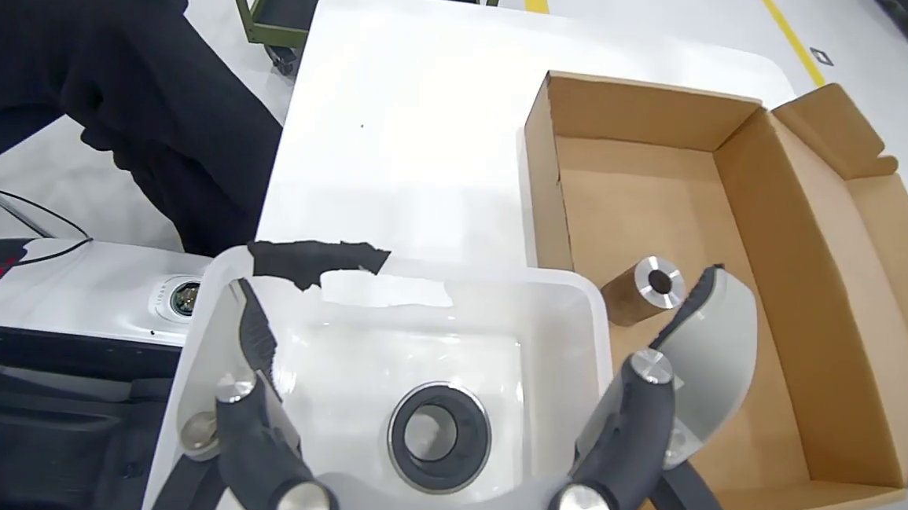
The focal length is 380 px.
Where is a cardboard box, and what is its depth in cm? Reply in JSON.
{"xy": [783, 379], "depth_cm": 28.6}
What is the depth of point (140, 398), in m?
0.515
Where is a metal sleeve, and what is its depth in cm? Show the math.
Position in the image: (639, 295)
Opposite edges: (633, 265), (652, 315)
Apparent span = √((652 − 633)² + (315 − 265)²) = 53 px
Physical span ≈ 3.7 cm
Distance from the camera = focal length × physical span ÷ apparent span = 380 × 3.7 ÷ 53 = 26.5 cm
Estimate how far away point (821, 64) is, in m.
1.615
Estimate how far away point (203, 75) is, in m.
0.427
